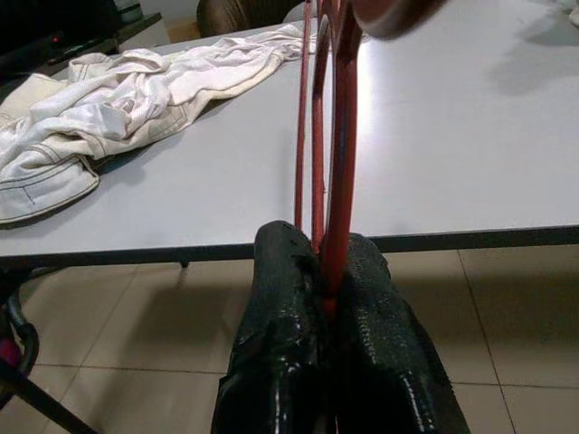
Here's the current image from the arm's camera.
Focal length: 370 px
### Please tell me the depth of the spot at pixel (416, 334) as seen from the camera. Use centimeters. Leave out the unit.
6.1

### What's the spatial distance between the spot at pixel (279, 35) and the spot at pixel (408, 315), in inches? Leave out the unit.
25.0

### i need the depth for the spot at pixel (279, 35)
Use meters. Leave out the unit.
0.613

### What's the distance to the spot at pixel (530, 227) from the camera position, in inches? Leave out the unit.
8.5

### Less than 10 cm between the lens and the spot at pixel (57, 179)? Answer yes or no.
no

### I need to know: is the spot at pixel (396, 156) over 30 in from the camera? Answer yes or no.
no

